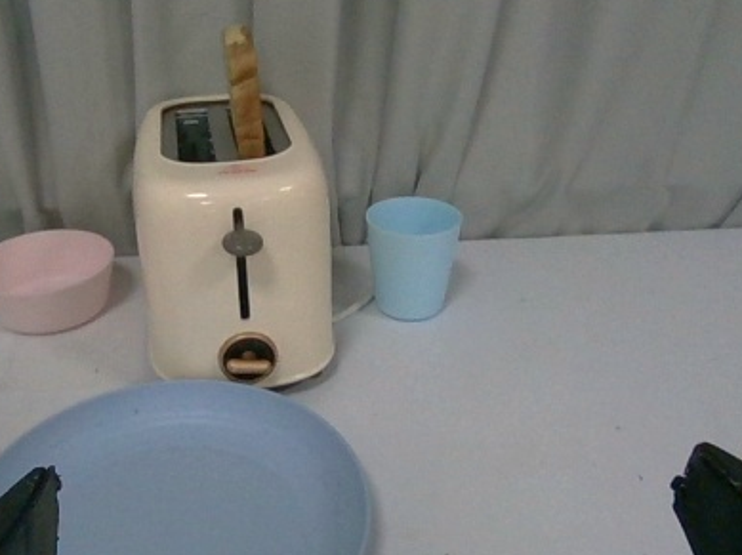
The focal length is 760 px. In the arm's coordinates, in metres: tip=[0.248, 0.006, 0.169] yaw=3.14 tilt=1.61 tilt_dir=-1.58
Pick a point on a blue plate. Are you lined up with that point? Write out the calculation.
Blue plate: pixel (174, 531)
Going straight down, the gripper lands: below the image
Offset right in the image ~ -0.074 m
Offset up in the image ~ 0.245 m
Image right, in the arm's axes = (cos(yaw), sin(yaw)) = (cos(3.14), sin(3.14)) = (-1.000, 0.002)
Image up, in the arm's axes = (-sin(yaw), cos(yaw)) = (-0.002, -1.000)
Move = offset right * image right + offset up * image up = -0.074 * (-1.000, 0.002) + 0.245 * (-0.002, -1.000) = (0.074, -0.245) m
New position = tip + move = (0.248, 0.006) + (0.074, -0.245) = (0.322, -0.239) m
Distance to move = sqrt(0.074**2 + (-0.245)**2) = 0.256 m
Lined up (within 0.02 m)? 0.256 >= 0.02, so no
